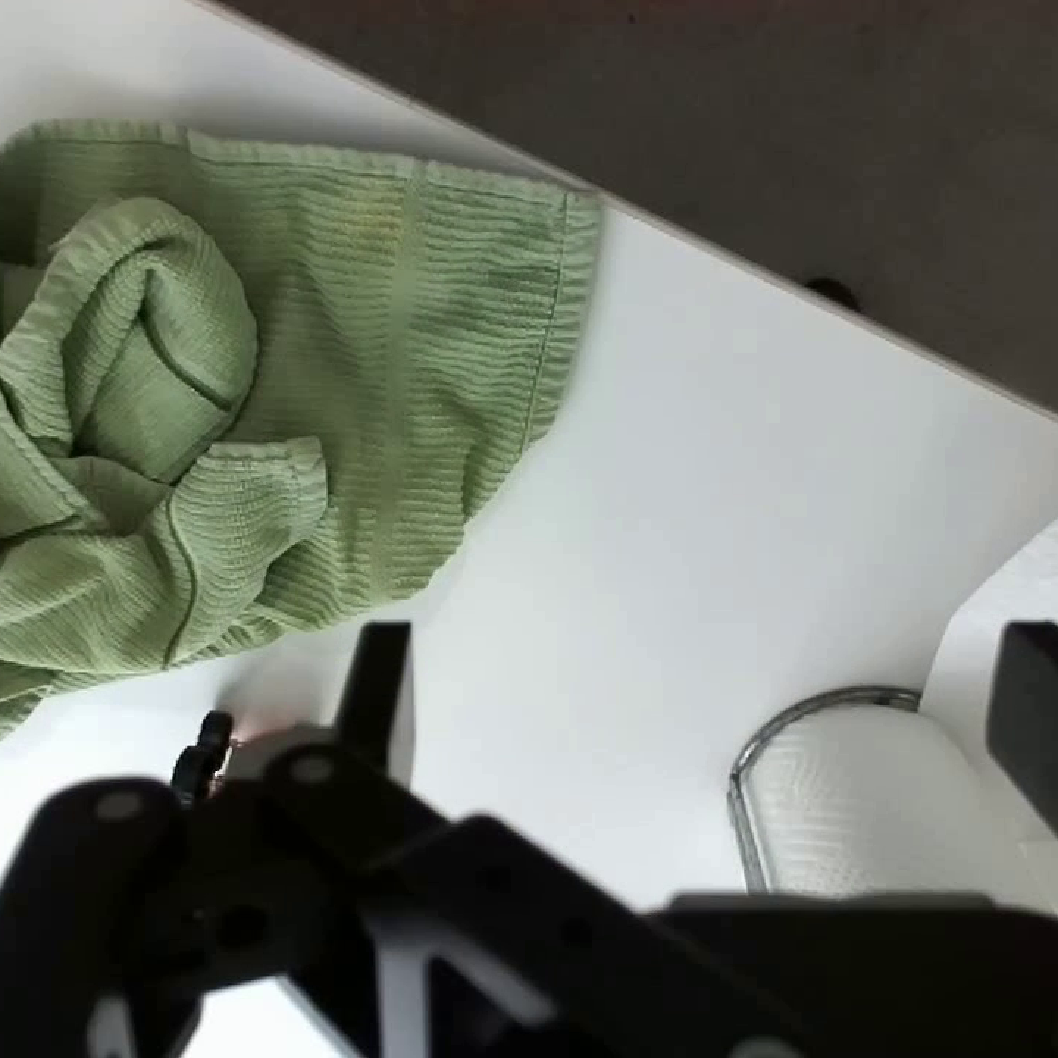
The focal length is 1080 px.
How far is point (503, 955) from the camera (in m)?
0.082
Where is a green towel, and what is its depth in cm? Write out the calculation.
Location: (122, 443)
Endpoints: (24, 132), (354, 613)
Span in the image = √((354 - 24)² + (613 - 132)²) = 583 px
Actual span ≈ 21.3 cm
Depth = focal length · actual span / span in the image = 1080 · 21.3 / 583 = 39.5 cm
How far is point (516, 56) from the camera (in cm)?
108.7
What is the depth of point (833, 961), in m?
0.089
